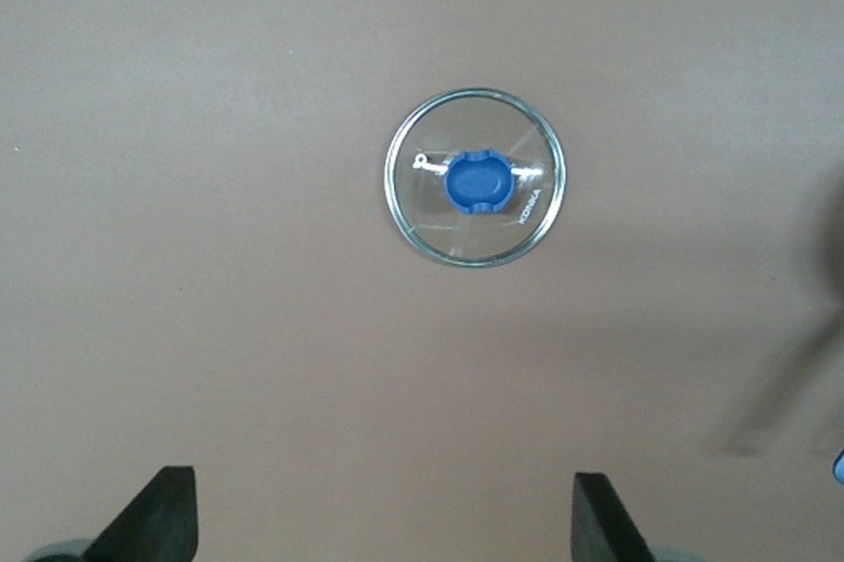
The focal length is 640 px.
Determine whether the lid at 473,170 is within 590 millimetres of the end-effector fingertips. yep
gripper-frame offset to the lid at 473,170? 52 millimetres to the right, then 112 millimetres up, then 410 millimetres forward
